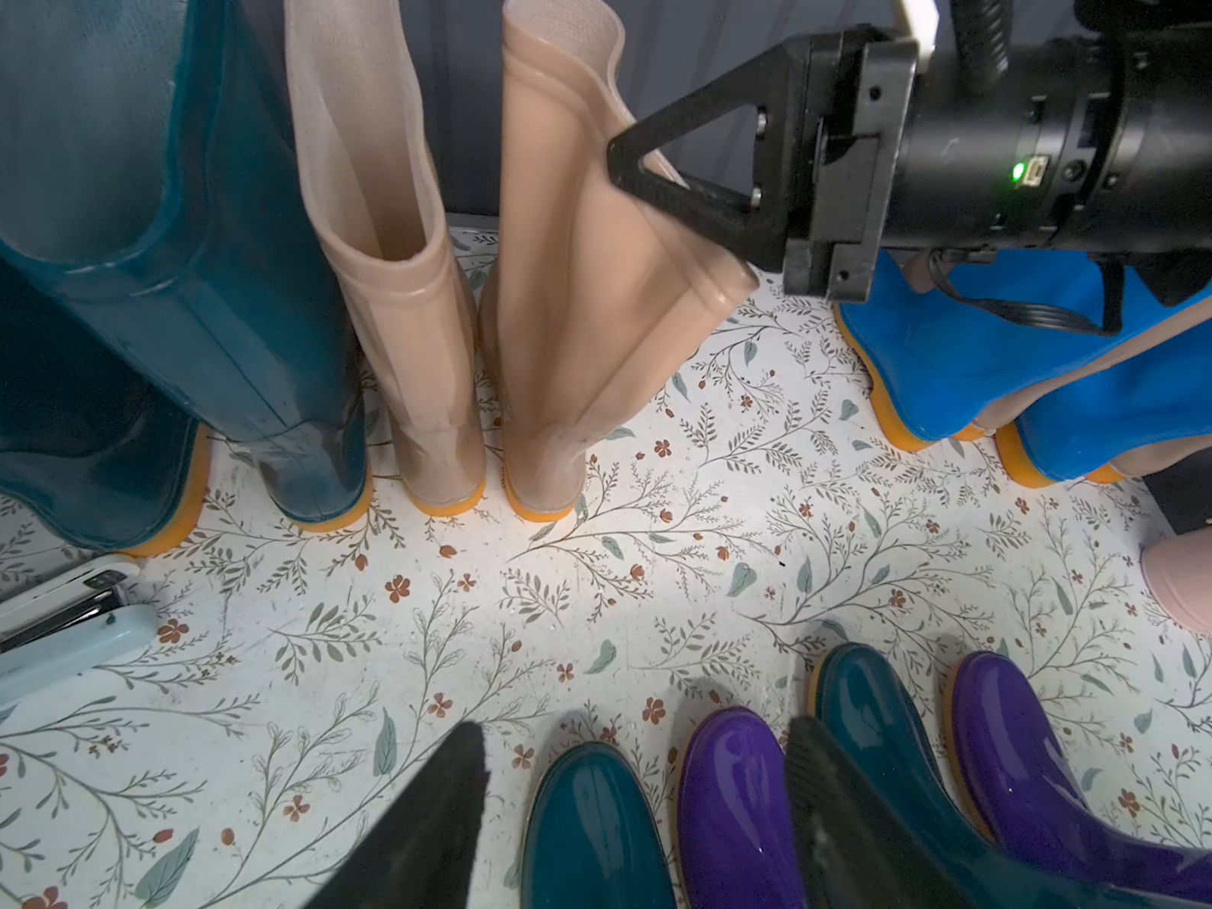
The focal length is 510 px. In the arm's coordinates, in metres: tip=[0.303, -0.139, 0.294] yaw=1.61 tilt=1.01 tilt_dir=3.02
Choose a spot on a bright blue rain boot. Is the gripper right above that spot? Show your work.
Bright blue rain boot: at (210, 222)
Where the gripper would land: (525, 755)
Gap right in the image ≈ -0.118 m
Gap up in the image ≈ 0.121 m
Image right, in the arm's axes = (cos(yaw), sin(yaw)) = (cos(1.61), sin(1.61)) = (-0.039, 0.999)
Image up, in the arm's axes = (-sin(yaw), cos(yaw)) = (-0.999, -0.039)
Move = gap right · image right + gap up · image up = -0.118 · (-0.039, 0.999) + 0.121 · (-0.999, -0.039) = (-0.116, -0.123) m
Goal = tip + move = (0.303, -0.139) + (-0.116, -0.123) = (0.187, -0.262) m
Distance to move = √((-0.116)² + (-0.123)²) = 0.169 m
Lined up (within 0.02 m)? 0.169 ≥ 0.02, so no
